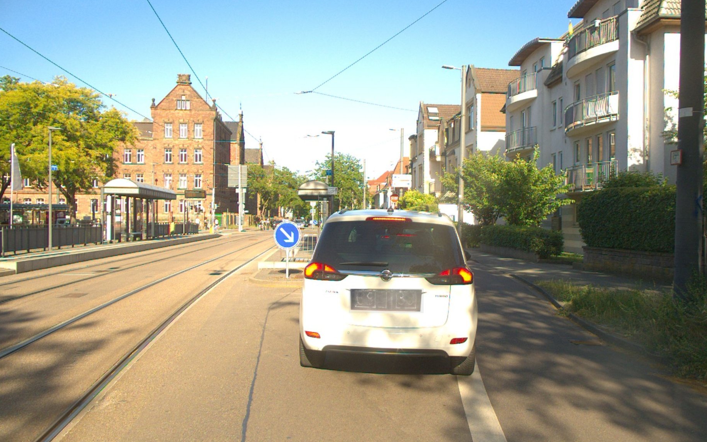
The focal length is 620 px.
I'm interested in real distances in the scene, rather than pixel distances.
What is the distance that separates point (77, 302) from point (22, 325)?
7.78 ft

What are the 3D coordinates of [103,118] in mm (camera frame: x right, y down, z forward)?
(-22425, -8800, 56194)

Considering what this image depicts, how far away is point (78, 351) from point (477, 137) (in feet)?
148

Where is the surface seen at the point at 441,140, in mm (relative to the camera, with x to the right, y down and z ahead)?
(9372, -8126, 66132)

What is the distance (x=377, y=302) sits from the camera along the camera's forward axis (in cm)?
582

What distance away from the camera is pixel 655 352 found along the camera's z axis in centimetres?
749

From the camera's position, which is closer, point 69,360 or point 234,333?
point 69,360

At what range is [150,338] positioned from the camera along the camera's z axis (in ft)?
27.1

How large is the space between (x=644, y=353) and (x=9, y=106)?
55.0 m

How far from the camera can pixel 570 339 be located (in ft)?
28.3

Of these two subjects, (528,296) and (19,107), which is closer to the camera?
(528,296)

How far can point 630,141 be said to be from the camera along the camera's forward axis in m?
24.8

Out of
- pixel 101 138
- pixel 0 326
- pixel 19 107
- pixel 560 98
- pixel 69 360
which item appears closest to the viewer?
pixel 69 360

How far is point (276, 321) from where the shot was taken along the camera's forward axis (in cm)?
939

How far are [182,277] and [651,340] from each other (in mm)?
12114

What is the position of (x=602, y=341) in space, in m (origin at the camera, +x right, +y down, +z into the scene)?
(3.49, 1.60, 8.68)

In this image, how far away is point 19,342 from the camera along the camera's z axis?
25.8ft

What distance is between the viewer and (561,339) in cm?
872

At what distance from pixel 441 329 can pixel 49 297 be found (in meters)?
9.53

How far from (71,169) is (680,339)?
5195 centimetres

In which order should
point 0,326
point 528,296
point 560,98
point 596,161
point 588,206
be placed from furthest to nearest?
1. point 560,98
2. point 596,161
3. point 588,206
4. point 528,296
5. point 0,326

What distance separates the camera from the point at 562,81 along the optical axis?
1298 inches

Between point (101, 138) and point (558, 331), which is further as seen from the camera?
point (101, 138)
